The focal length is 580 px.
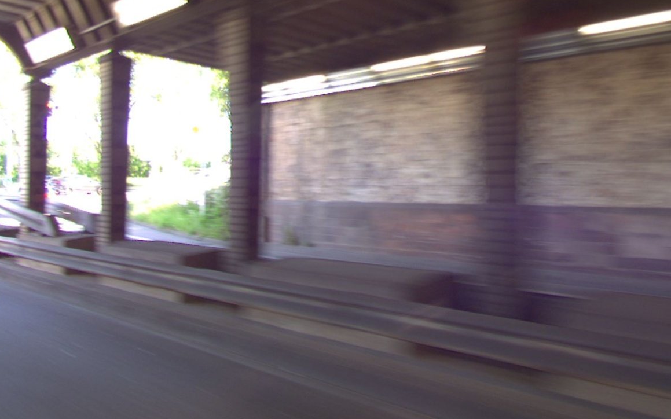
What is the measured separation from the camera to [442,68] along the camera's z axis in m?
11.7

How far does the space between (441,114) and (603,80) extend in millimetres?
3419

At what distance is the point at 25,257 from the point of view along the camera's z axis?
10545 mm

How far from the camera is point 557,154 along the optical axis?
34.4 ft

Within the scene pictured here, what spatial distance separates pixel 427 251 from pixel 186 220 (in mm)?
11793

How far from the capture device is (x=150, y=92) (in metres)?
75.2

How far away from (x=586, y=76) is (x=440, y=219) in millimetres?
3988

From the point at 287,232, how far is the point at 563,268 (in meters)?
7.52

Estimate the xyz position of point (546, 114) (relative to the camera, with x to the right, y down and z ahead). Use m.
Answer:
(3.99, -1.73, 10.58)

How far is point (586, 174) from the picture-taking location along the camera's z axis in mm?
10075

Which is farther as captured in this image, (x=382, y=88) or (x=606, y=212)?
(x=382, y=88)

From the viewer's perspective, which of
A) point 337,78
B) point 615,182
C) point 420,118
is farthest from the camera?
point 337,78

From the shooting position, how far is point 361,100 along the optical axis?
1385cm

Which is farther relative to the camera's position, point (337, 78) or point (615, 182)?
point (337, 78)

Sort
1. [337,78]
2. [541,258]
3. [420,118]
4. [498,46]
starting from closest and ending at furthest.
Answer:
[498,46] < [541,258] < [420,118] < [337,78]

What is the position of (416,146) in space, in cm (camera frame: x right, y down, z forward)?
(182, -137, 1269)

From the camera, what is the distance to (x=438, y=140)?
1226cm

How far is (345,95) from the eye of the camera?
14.0 metres

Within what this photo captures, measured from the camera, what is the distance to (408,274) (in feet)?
39.7

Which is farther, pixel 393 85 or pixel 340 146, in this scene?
pixel 340 146

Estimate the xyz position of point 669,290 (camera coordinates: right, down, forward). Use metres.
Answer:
(5.20, 1.23, 8.79)

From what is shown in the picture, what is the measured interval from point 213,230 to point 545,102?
10.9 metres

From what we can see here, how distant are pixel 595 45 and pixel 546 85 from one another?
3.82 feet
